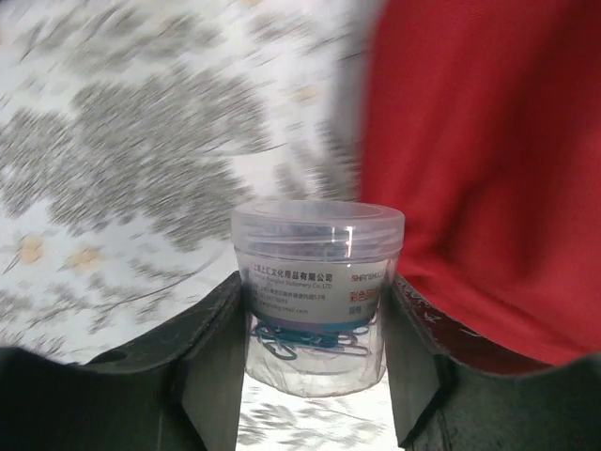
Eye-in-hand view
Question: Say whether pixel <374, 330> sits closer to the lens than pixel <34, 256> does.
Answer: yep

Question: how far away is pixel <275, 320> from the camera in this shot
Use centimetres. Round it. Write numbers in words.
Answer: twelve centimetres

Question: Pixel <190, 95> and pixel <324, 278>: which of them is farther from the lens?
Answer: pixel <190, 95>

